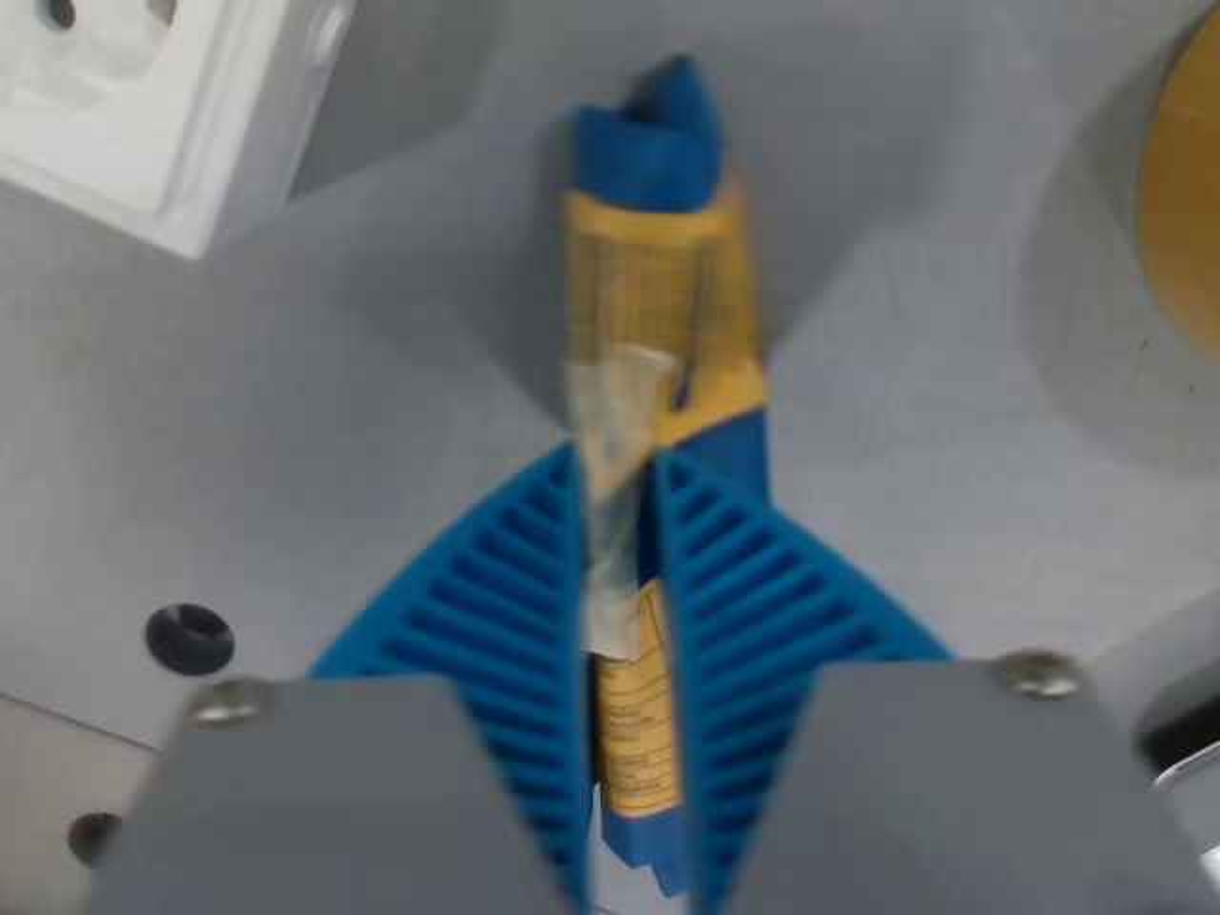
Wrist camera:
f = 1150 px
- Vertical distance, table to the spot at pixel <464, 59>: 0.0 inches
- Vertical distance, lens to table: 7.9 inches
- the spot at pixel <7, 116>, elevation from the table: 1.8 inches
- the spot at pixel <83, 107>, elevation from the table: 1.7 inches
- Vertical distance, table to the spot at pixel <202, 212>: 1.8 inches
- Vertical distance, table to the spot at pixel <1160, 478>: 0.0 inches
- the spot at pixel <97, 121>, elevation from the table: 1.8 inches
